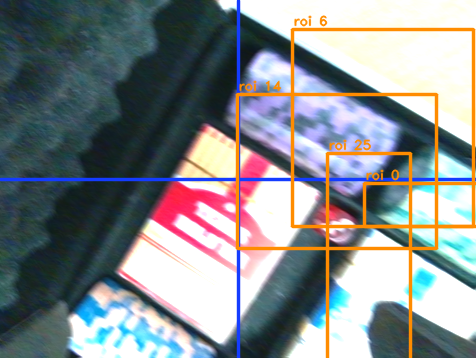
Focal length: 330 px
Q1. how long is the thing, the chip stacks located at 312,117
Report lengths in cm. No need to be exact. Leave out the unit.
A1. 7

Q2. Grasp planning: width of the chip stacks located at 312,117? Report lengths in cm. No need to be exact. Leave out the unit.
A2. 4

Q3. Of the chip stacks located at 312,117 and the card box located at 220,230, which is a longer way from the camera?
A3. card box

